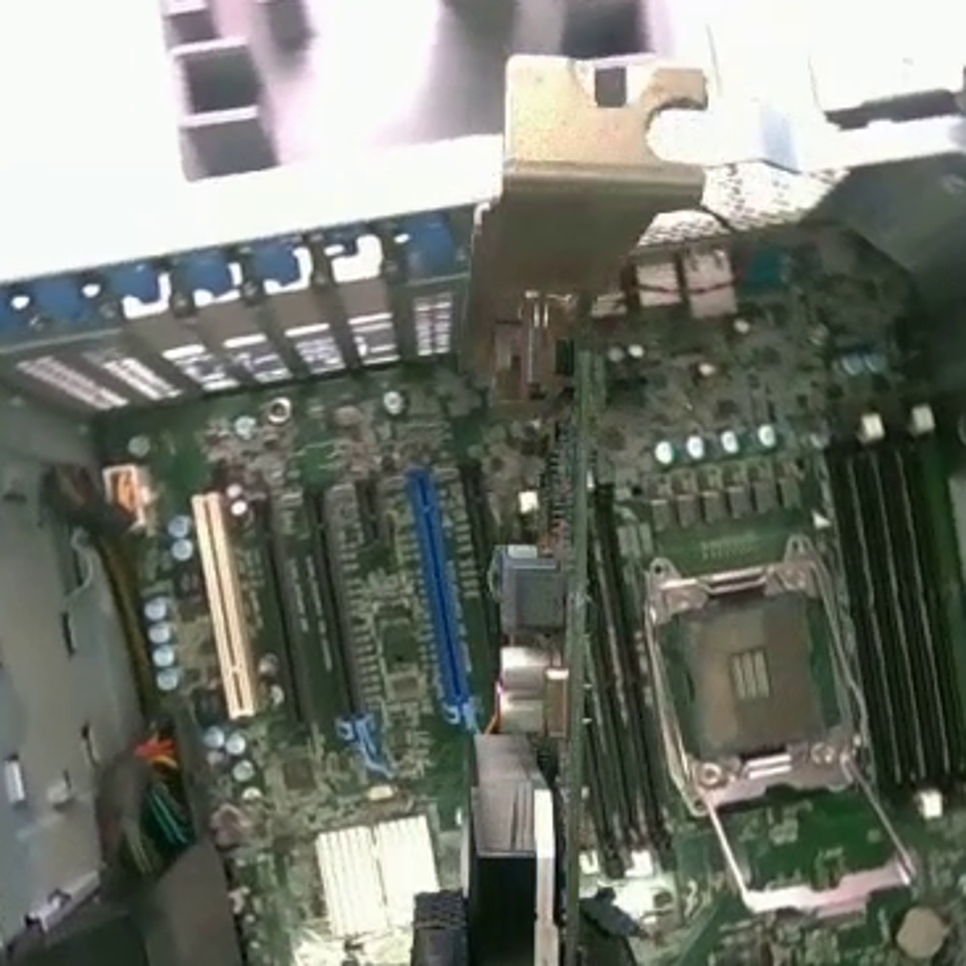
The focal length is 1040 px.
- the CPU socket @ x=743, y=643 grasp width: 3.0 inches
